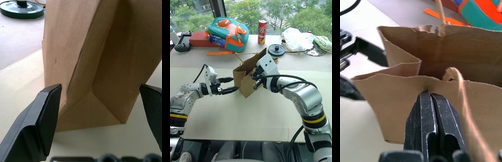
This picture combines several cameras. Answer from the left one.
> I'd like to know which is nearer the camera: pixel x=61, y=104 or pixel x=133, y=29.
Pixel x=133, y=29
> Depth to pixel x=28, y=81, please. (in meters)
0.191m
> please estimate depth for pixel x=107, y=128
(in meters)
0.150m
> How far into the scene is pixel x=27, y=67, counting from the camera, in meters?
0.213m
